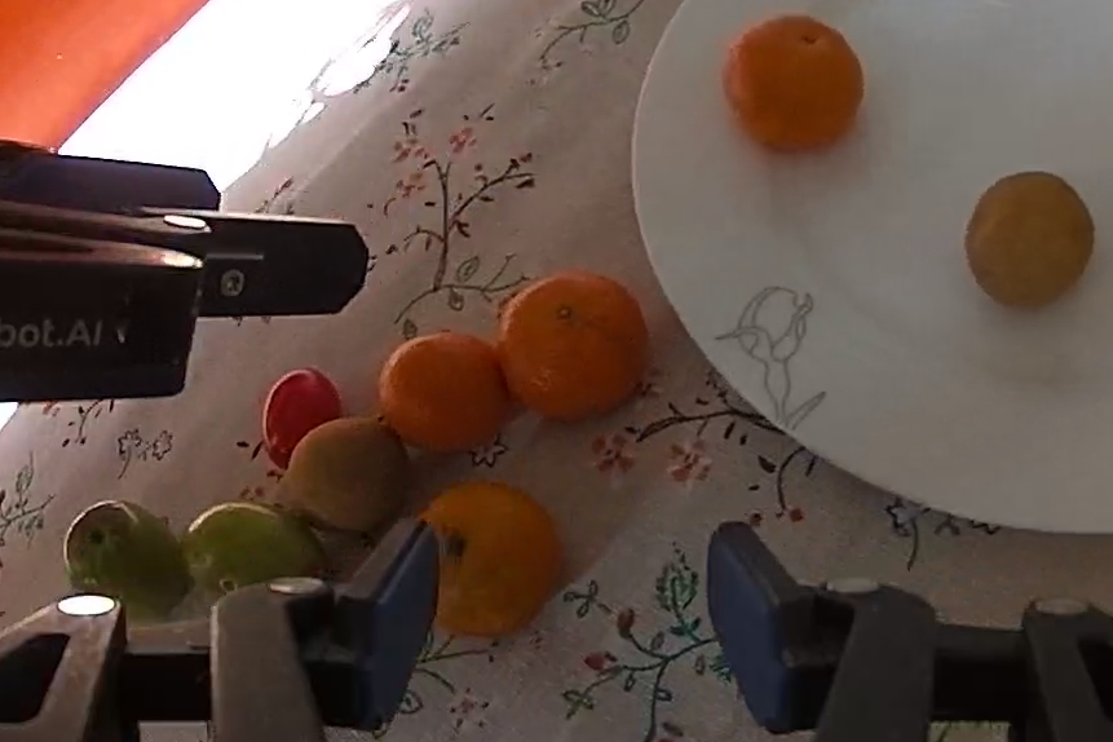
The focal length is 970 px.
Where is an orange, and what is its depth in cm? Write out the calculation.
Position in the image: (790, 75)
Edges: (724, 90), (862, 76)
Size in pixels = sqrt((862 - 724)^2 + (90 - 76)^2) = 139 px
Physical size: about 3.2 cm
Distance = focal length * physical size / size in pixels = 970 * 3.2 / 139 = 22.3 cm
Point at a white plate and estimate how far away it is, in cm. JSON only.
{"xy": [1092, 17], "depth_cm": 21.2}
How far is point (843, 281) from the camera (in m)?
0.200
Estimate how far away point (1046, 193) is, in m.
0.169
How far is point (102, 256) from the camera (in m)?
0.105
